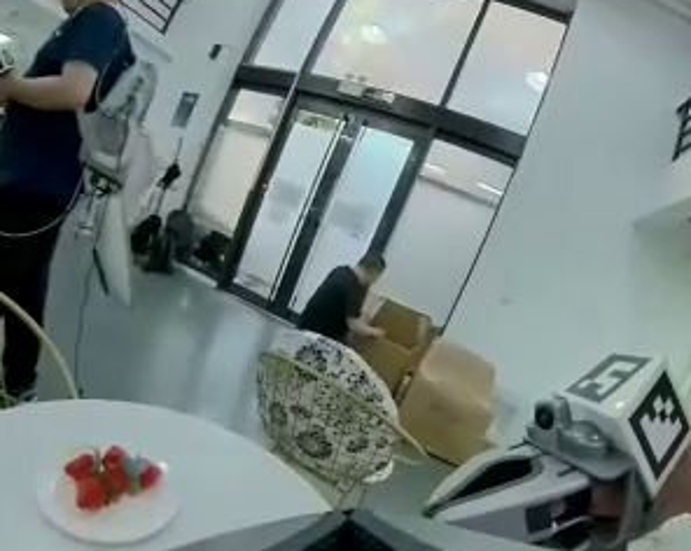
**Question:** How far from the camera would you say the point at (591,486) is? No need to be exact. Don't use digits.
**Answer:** Sixteen centimetres

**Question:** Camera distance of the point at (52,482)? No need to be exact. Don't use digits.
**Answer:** Twenty-five centimetres

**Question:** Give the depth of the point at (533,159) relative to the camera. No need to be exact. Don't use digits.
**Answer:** Three hundred thirteen centimetres

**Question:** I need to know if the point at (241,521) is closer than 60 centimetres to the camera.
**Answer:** Yep

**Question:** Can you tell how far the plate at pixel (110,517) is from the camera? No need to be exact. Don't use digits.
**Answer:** Twenty-five centimetres

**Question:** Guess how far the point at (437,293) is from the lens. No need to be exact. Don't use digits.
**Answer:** Three hundred fifty-four centimetres

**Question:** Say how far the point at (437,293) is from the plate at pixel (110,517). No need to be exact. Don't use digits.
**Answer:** Three hundred forty-nine centimetres

